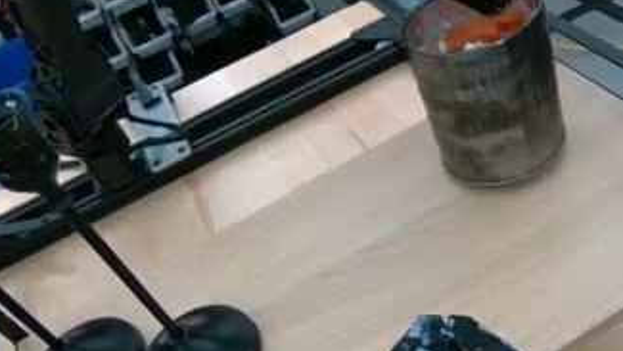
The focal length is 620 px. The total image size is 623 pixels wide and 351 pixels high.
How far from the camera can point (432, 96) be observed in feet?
1.115

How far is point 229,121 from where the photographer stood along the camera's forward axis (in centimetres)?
76.2

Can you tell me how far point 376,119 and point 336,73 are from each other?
0.097 meters

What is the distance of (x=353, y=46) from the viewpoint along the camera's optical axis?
30.88 inches

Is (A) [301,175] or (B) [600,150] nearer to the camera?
(B) [600,150]

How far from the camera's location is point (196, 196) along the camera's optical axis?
0.696 meters

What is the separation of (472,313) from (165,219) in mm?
445

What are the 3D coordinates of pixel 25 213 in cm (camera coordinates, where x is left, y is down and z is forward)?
(31.7, 4.5, 73.3)

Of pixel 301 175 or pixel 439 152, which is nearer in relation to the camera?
pixel 439 152

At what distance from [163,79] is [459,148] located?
6.881ft

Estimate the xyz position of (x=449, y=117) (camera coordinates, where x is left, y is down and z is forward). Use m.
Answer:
(-0.076, -0.031, 0.339)

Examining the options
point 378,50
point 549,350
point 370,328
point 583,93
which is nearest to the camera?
point 549,350

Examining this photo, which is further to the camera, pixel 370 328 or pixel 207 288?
pixel 207 288

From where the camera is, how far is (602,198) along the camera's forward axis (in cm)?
33.0

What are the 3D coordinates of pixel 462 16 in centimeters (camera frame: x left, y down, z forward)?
(-8.5, -8.8, 35.0)

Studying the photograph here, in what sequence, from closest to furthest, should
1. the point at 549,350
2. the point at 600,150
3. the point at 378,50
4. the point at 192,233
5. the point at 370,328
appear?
the point at 549,350 → the point at 370,328 → the point at 600,150 → the point at 192,233 → the point at 378,50

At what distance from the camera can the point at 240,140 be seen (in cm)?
73.8

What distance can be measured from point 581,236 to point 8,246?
604mm

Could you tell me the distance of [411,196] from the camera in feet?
1.250

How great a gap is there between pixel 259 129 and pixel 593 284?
500mm

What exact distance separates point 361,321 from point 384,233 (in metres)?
0.061

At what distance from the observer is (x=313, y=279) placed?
35.8 centimetres

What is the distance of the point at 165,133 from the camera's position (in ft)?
2.483
